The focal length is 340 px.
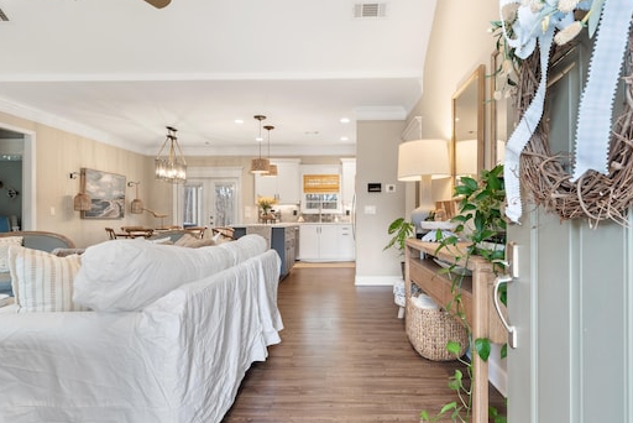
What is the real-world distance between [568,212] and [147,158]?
910cm

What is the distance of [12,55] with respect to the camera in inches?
169

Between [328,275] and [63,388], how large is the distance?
4.98m

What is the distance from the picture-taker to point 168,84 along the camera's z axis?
4523mm

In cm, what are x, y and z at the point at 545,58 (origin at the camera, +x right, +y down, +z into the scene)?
(41, -27, 58)

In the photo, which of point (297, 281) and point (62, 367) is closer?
point (62, 367)

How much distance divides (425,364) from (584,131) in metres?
2.26

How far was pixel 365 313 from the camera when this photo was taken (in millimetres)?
3673

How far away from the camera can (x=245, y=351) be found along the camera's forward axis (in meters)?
2.19

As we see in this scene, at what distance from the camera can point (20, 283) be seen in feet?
4.90

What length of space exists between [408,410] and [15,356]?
1.79 metres

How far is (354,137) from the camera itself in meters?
7.28

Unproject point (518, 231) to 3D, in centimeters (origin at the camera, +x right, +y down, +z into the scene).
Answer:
(54, 5, 87)

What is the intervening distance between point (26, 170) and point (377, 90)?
536 centimetres

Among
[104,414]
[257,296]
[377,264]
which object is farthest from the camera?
[377,264]

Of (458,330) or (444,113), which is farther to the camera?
(444,113)

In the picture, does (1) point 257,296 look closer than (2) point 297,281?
Yes

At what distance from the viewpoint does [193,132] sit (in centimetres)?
704

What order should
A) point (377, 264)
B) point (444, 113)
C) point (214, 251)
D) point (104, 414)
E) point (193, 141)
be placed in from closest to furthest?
point (104, 414) < point (214, 251) < point (444, 113) < point (377, 264) < point (193, 141)

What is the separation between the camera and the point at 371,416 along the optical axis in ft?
5.88

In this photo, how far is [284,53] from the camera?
157 inches

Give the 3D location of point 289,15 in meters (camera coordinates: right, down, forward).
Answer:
(-0.26, -2.01, 3.57)

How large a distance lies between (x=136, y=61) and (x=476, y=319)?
4556 mm
